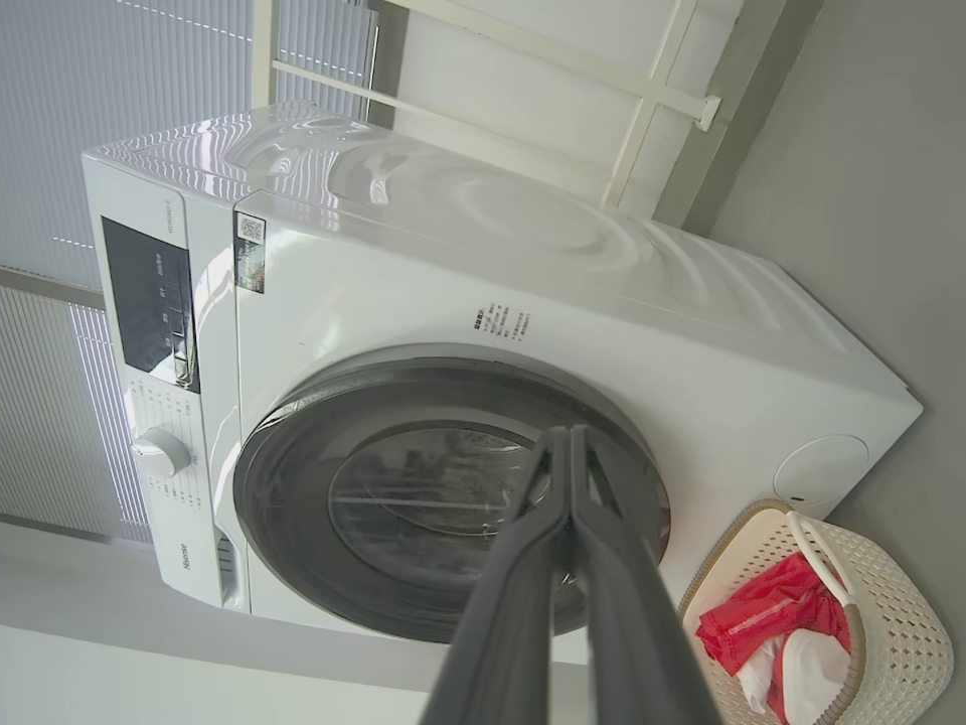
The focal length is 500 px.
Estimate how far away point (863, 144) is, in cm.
77.8
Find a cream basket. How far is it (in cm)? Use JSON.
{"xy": [901, 647], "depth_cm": 41.1}
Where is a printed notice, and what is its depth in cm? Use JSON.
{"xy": [502, 323], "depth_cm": 44.3}
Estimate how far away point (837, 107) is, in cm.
86.8
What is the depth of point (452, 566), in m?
0.62
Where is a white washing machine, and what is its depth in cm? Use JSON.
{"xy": [386, 308], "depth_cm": 43.5}
